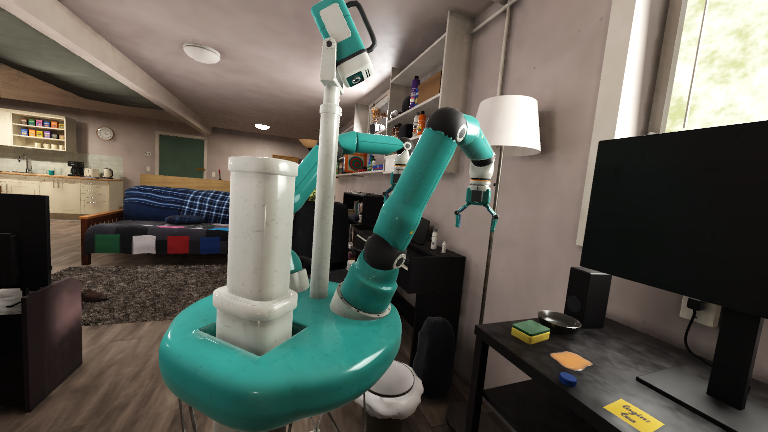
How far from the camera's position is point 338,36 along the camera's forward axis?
0.710 meters

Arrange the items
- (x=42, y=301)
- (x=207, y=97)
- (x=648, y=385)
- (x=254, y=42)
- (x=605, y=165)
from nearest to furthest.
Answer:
(x=648, y=385) → (x=605, y=165) → (x=42, y=301) → (x=254, y=42) → (x=207, y=97)

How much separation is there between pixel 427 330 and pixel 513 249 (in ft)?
2.150

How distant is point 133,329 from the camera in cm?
207.4

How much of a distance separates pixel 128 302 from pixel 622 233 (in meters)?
3.437

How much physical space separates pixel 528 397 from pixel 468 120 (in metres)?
0.858

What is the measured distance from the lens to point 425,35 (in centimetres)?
213.1

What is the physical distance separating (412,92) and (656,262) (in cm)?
200.7

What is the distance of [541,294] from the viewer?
4.338 feet

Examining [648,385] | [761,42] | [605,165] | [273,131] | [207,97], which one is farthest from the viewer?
[273,131]

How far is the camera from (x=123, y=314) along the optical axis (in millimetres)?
2264

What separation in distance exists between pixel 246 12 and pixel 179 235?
277.3 centimetres

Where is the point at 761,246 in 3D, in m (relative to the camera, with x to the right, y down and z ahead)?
(0.718, 0.058, 0.533)

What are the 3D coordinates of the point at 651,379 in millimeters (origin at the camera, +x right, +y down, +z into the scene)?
(627, 383, 657)

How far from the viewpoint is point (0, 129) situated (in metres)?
5.450

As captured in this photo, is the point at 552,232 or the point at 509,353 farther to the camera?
the point at 552,232

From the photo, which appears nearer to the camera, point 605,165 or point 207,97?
point 605,165

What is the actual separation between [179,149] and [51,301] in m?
6.584

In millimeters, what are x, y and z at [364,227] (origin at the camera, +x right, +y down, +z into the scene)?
(-207, 122, 2973)

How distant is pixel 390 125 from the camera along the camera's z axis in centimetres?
278.1

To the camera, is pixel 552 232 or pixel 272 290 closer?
pixel 272 290

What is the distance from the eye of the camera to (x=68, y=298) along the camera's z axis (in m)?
1.532

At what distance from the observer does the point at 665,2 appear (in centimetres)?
106.1
